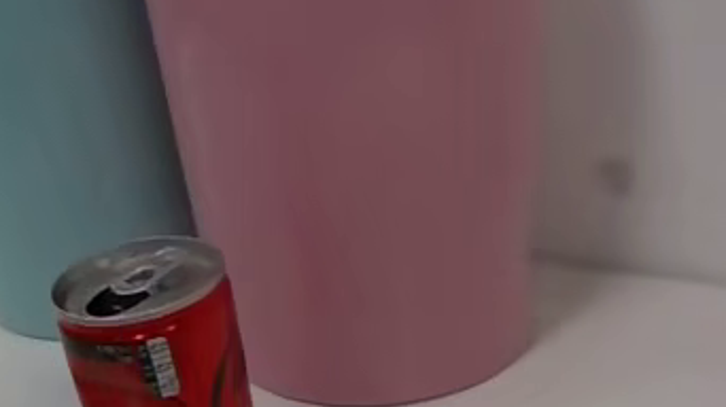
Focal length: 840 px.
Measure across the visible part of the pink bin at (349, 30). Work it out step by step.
Actual size ≈ 13.9 cm
Edge pixels: (177, 131), (536, 56)
Size in pixels = √((536 − 177)² + (131 − 56)²) = 367 px
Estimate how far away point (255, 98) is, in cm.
29.3
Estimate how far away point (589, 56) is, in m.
0.377
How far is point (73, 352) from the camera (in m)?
0.238
